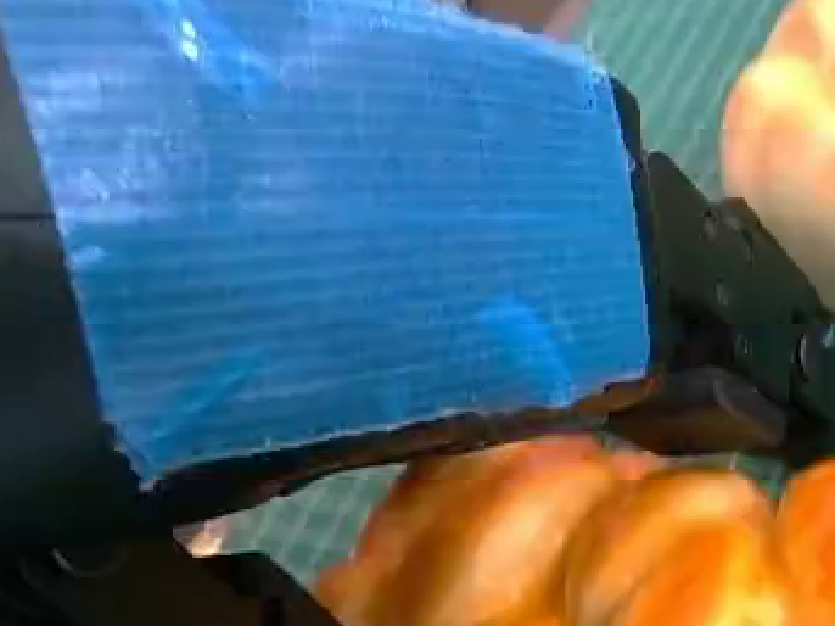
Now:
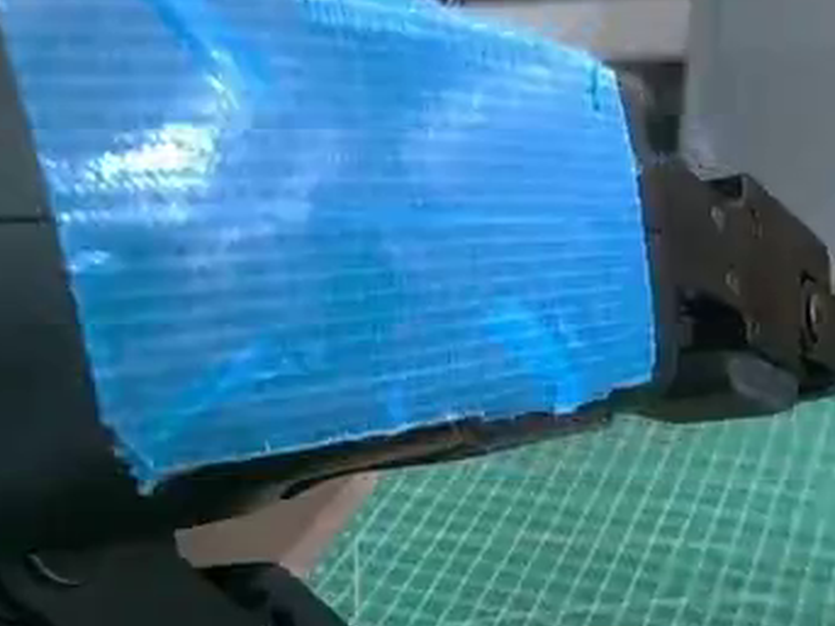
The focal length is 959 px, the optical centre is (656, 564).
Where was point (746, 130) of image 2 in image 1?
out of view
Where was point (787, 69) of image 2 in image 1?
out of view
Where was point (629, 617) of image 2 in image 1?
out of view
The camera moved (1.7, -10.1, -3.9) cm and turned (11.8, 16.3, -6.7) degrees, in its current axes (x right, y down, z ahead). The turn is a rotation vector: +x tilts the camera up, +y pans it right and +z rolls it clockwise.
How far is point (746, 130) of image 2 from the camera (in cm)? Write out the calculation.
Same point in image 1: out of view, so can't triangulate
Estimated depth ≈ 81.9 cm
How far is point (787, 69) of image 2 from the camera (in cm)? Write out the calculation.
Same point in image 1: out of view, so can't triangulate
Estimated depth ≈ 77.4 cm
